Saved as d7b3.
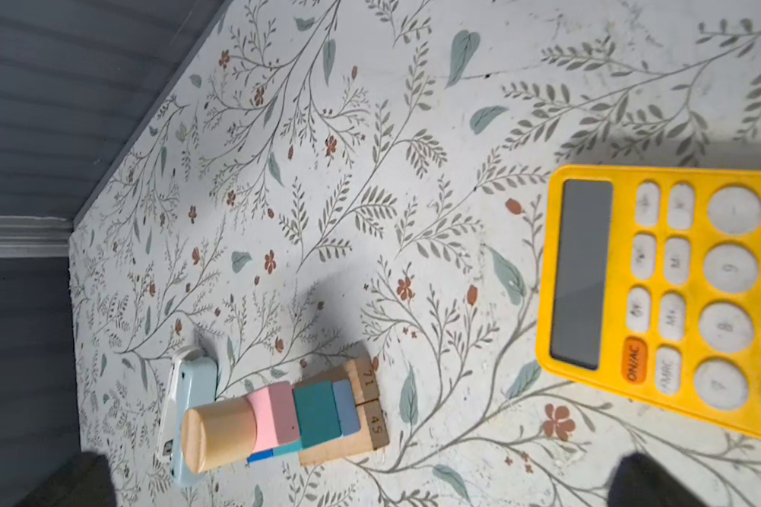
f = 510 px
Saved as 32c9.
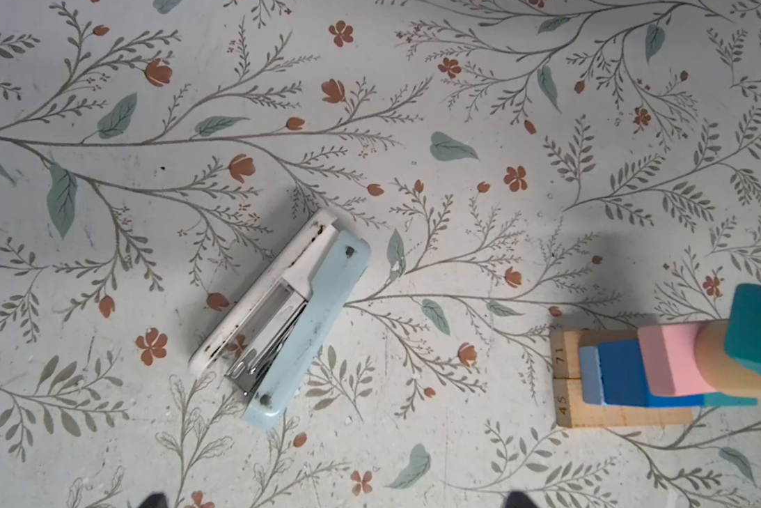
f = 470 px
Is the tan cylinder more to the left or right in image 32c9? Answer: right
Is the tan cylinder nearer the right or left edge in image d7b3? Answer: left
